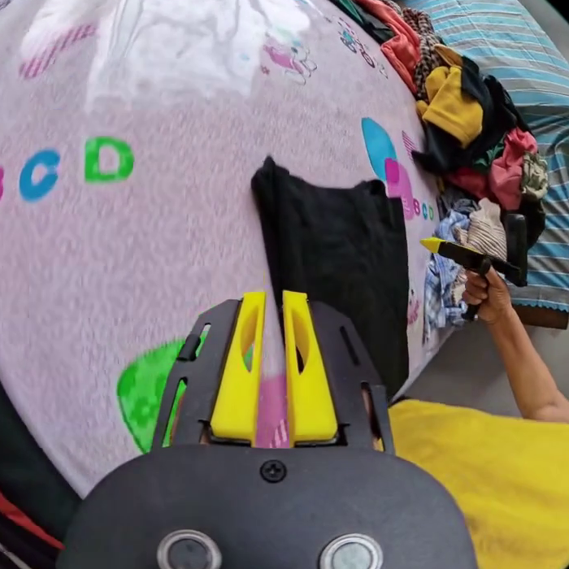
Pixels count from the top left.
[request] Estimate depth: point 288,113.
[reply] 26.0 cm
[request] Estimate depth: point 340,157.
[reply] 32.5 cm
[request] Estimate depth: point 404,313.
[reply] 41.7 cm
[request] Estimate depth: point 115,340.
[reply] 15.2 cm
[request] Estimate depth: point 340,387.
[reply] 7.3 cm
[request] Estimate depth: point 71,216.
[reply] 12.5 cm
